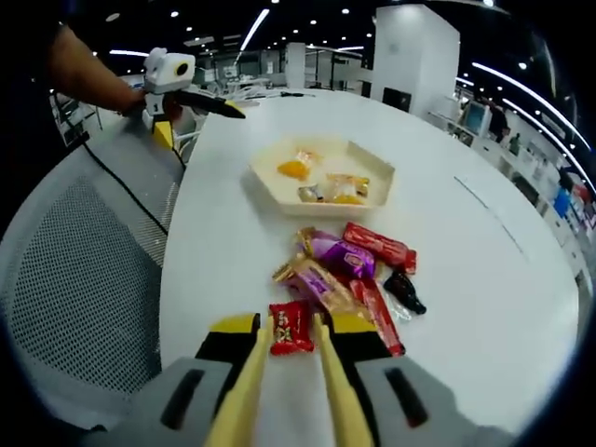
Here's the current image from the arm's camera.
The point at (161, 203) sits 248 millimeters from the camera.
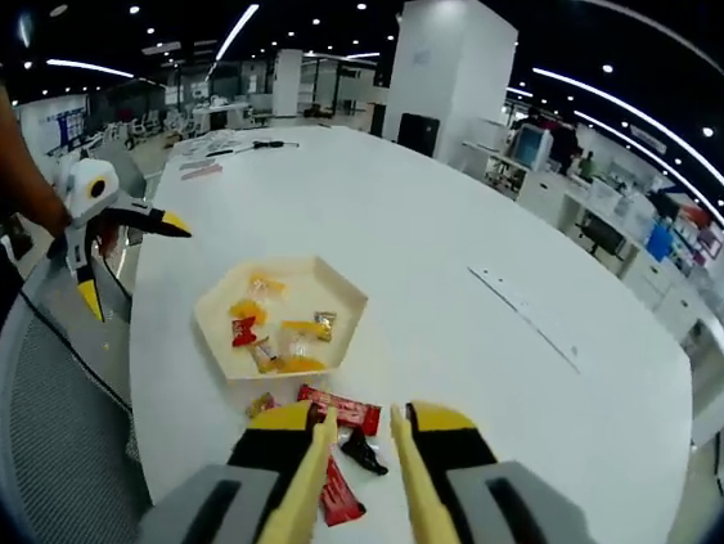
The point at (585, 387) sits 287 millimeters from the camera.
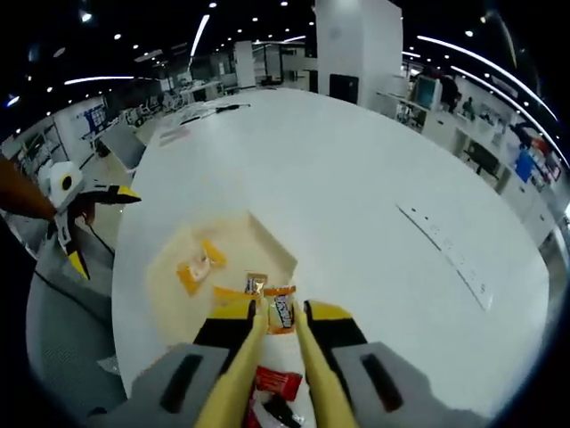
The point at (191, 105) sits 1018 millimeters from the camera.
